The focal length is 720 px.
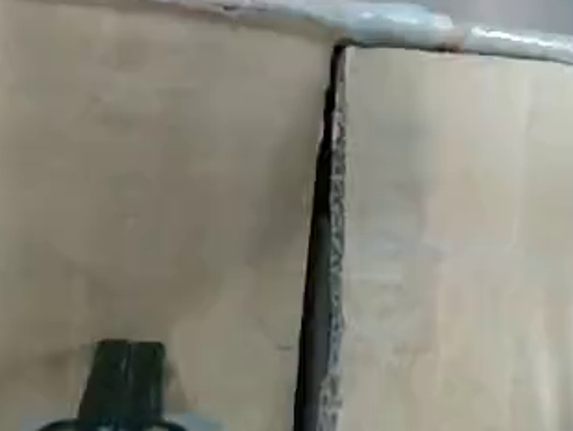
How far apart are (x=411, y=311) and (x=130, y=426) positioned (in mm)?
96

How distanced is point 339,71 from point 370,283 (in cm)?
5.4

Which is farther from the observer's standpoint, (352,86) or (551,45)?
(551,45)

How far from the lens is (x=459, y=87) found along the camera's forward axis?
0.190 metres

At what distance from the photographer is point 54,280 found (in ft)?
0.509

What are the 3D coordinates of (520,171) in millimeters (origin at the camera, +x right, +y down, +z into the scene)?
(62, -12, 203)

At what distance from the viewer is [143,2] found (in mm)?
152

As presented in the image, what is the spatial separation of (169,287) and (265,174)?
0.035 meters

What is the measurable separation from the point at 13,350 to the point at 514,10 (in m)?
0.401

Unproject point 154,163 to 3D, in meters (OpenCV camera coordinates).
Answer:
(-0.030, -0.012, 0.160)

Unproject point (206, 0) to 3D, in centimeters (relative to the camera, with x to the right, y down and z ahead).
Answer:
(-1.8, -4.8, 15.7)

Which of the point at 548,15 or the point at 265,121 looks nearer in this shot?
the point at 265,121

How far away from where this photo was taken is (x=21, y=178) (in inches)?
5.86

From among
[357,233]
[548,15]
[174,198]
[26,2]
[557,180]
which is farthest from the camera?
[548,15]

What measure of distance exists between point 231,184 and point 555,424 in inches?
4.78

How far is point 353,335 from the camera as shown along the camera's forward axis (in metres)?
0.187

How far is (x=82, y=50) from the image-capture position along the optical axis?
0.490ft

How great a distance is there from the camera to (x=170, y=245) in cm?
16.5

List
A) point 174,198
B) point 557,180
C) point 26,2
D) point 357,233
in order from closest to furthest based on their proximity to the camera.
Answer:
point 26,2 < point 174,198 < point 357,233 < point 557,180

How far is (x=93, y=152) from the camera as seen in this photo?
0.154 m

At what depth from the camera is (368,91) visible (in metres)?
0.179

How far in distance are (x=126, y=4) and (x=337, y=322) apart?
0.303 ft

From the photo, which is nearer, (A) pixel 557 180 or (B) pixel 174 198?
(B) pixel 174 198
